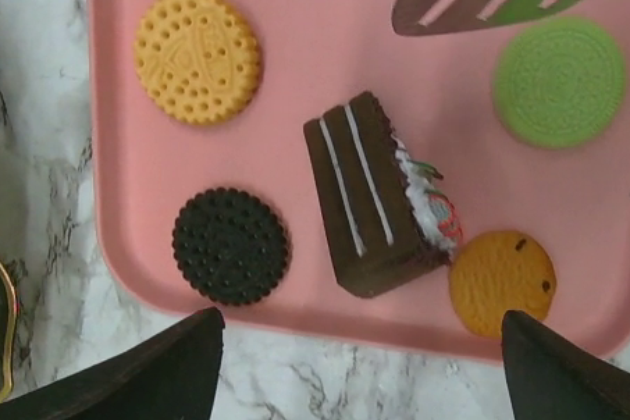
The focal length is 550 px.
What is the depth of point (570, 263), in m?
0.211
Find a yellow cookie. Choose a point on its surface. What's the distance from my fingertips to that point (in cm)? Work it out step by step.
Where the fingertips would meet: at (360, 323), depth ≈ 14.9 cm
Yellow cookie: at (196, 52), depth ≈ 19.9 cm
Forward = object depth - fingertip depth = 19.9 - 14.9 = 5.0 cm
Right of the fingertips ≈ -6.3 cm
Down from the fingertips ≈ -9.3 cm
Straight-line distance = √(forward² + right² + down²) = √(5.0² + (-6.3)² + (-9.3)²) = 12.3 cm
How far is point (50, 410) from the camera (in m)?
0.081
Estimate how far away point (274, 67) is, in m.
0.207
